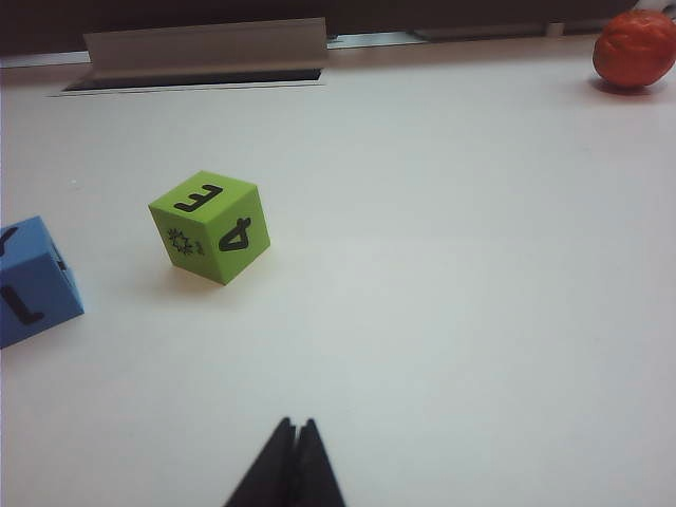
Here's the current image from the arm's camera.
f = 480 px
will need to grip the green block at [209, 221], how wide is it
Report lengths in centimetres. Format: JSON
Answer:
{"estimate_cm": 7.4}
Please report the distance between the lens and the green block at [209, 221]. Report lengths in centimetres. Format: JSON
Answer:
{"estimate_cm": 29.0}
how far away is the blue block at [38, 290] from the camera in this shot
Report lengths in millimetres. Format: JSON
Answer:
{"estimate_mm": 285}
